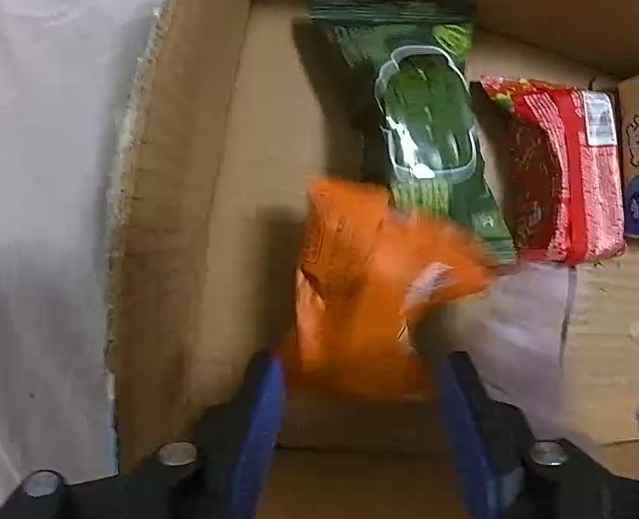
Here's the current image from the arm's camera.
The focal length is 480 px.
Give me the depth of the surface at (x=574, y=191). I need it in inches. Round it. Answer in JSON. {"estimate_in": 8}
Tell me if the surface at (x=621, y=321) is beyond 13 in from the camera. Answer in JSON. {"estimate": false}
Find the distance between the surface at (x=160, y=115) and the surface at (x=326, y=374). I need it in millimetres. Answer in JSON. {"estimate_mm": 95}
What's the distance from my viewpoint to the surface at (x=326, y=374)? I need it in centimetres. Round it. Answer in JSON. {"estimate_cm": 15}
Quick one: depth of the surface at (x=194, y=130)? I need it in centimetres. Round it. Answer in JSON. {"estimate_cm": 16}
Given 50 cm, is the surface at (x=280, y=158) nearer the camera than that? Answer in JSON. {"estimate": true}
